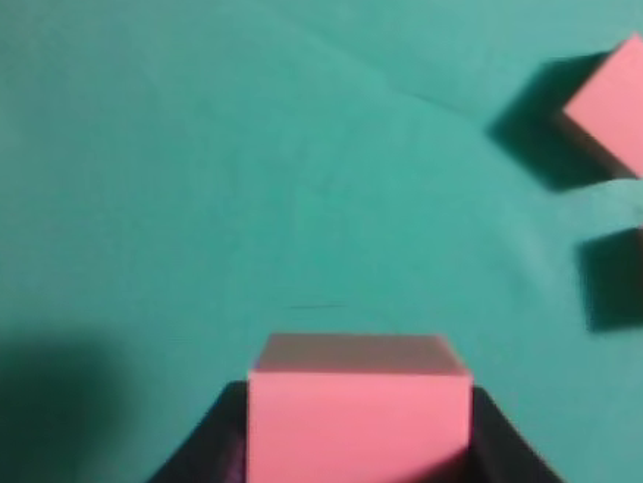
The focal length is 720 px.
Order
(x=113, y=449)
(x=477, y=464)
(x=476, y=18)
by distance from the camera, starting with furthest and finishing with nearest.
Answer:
1. (x=113, y=449)
2. (x=476, y=18)
3. (x=477, y=464)

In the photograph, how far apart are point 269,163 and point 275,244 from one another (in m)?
0.029

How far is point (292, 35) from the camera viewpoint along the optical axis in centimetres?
25.1

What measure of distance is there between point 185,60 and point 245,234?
0.213ft

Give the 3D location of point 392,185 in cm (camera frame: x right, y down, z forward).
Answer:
(2.5, -2.0, 25.0)

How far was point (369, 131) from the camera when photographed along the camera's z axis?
9.84 inches

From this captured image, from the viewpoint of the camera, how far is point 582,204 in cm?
24.2

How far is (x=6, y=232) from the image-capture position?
10.64 inches

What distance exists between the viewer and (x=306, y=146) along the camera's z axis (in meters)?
0.253

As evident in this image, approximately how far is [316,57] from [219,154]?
48 mm

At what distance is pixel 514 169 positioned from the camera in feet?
0.799

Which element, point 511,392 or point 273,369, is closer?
point 273,369

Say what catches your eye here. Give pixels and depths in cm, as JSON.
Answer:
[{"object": "carried cube", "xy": [357, 466], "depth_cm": 9.9}]

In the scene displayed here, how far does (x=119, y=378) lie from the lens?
268mm

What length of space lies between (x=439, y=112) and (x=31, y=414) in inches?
7.26

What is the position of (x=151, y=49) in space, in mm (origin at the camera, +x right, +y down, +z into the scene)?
(-60, -68, 259)

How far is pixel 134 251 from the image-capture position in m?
0.264
